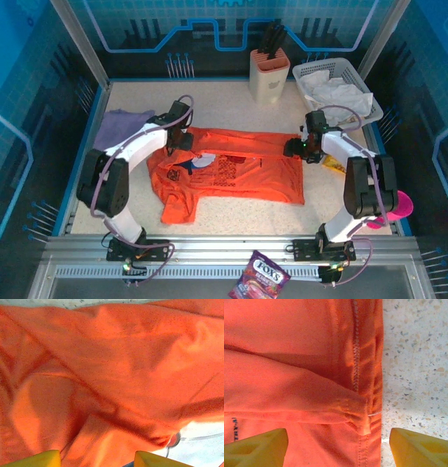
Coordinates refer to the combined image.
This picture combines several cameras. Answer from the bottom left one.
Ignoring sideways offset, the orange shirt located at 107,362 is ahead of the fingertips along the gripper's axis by 88 mm.
